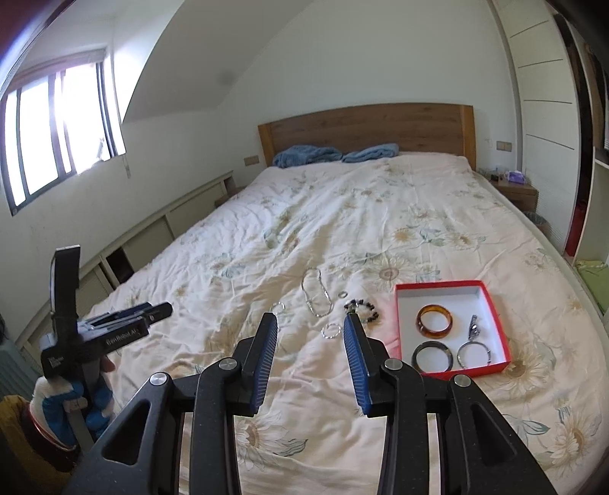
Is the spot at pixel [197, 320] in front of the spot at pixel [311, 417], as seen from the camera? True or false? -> False
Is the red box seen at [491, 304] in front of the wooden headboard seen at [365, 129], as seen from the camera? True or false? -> True
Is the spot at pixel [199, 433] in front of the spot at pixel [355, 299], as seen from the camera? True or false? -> True
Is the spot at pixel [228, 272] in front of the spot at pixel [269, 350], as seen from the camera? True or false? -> False
